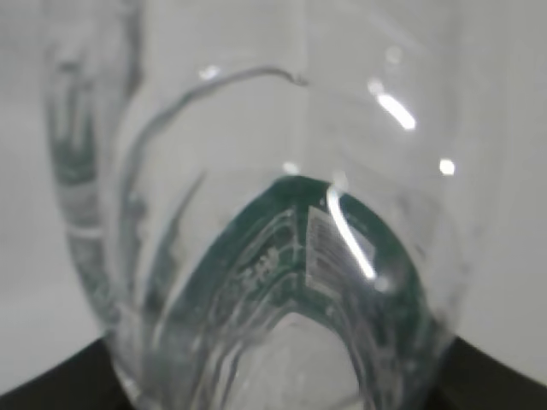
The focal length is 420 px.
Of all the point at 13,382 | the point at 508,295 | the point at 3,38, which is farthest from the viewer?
the point at 508,295

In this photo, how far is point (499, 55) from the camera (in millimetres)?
379

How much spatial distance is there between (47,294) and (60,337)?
0.037m

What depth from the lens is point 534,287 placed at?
1.205 ft

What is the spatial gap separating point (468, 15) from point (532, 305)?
26.5 cm

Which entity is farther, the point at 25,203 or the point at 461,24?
the point at 461,24

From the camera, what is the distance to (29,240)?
0.760 feet

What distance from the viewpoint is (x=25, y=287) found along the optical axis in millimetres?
235

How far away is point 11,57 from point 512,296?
40.5 cm

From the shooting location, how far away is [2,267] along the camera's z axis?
0.717ft

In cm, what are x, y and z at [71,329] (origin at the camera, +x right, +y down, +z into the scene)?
(-13.5, 9.2, 28.0)

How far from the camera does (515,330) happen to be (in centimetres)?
36.9

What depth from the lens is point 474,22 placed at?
1.266ft

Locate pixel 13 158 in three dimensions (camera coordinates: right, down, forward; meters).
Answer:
(-0.131, -0.016, 0.212)

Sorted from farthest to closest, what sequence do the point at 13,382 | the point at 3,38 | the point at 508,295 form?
the point at 508,295, the point at 13,382, the point at 3,38

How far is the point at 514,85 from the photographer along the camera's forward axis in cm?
37.5

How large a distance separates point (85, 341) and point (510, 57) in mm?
417

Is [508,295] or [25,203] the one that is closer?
[25,203]

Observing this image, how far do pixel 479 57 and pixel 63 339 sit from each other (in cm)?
40.4

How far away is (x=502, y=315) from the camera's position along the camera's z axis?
0.371 m

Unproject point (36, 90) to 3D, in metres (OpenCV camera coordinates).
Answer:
(-0.123, -0.051, 0.217)

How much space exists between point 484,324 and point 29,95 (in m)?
0.388

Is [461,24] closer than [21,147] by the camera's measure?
No
